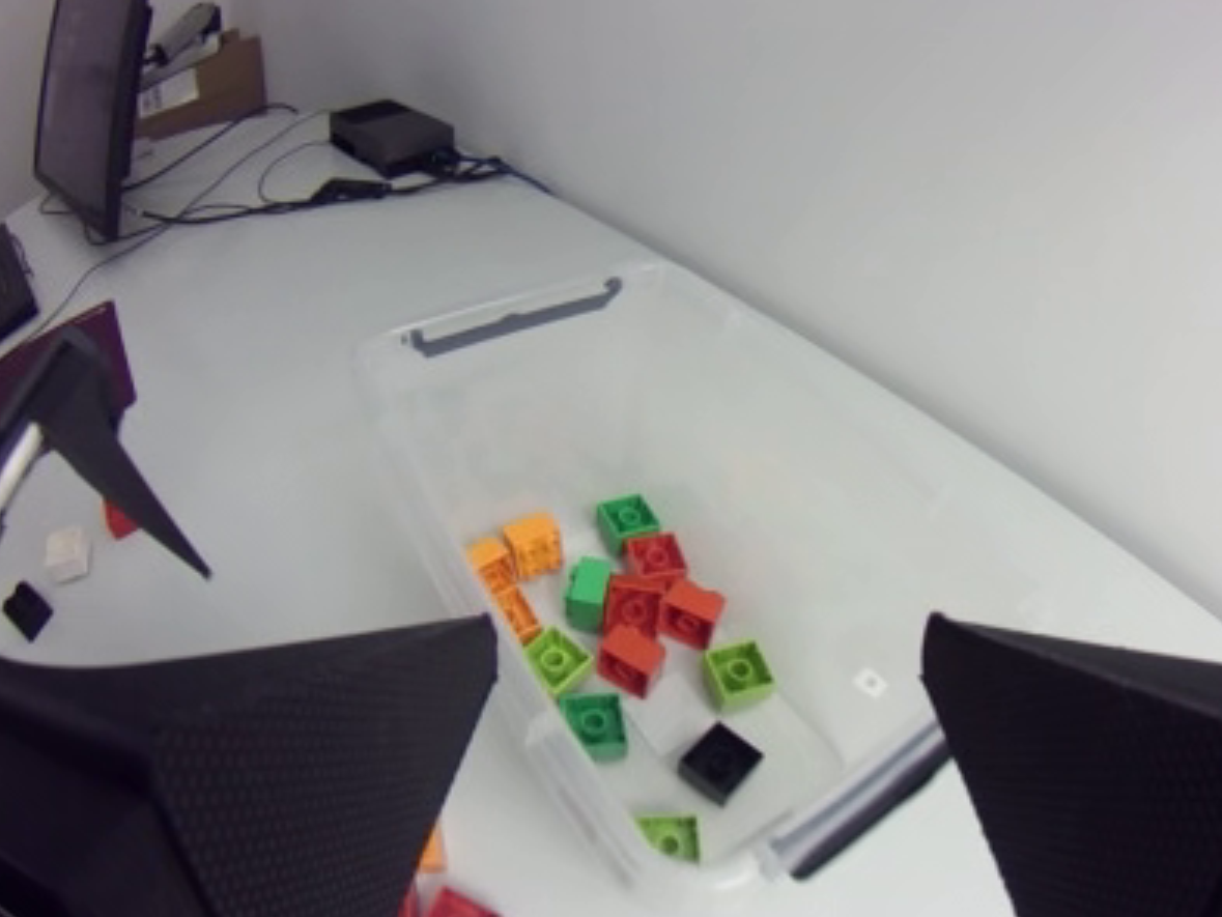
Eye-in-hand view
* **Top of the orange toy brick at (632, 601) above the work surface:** 0.04 metres
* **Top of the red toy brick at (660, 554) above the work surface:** 0.03 metres
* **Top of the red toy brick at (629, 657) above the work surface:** 0.04 metres
